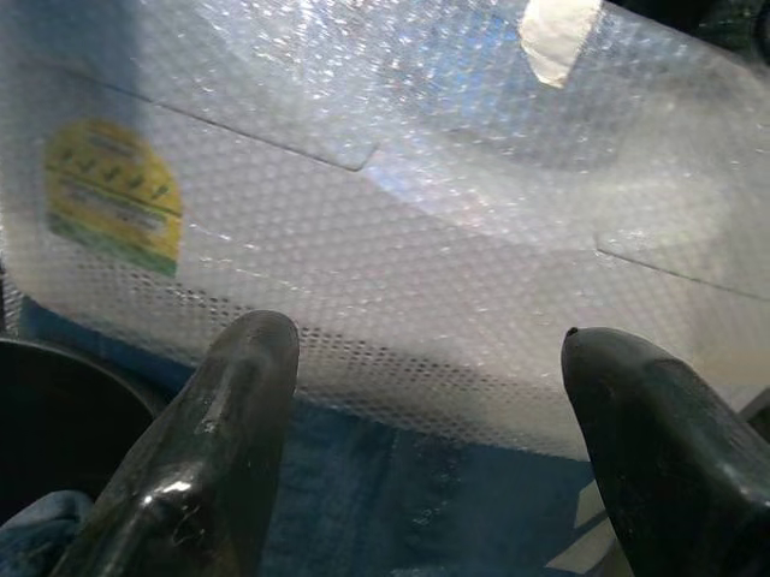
How wide must the gripper open to fit around the yellow sticker at <113, 191>?
I'd estimate 3.1 inches.
How far does the yellow sticker at <113, 191> lie from the point of view of this shot?
Roughly 10.7 inches from the viewpoint.
